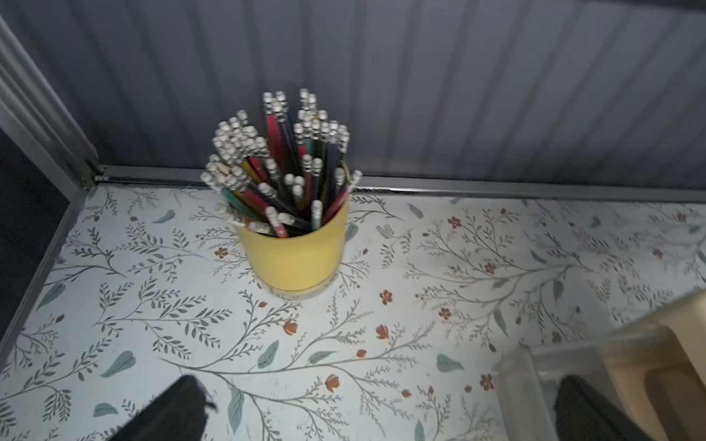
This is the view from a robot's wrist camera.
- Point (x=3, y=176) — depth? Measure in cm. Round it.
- 44cm from the camera.
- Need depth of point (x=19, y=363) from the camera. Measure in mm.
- The depth is 410mm.
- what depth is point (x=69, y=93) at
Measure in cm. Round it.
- Looks like 43cm.
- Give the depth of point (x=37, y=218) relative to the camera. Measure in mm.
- The camera is 485mm from point (x=37, y=218).
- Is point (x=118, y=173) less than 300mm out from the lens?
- no
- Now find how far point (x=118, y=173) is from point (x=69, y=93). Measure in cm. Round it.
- That's roughly 12cm.
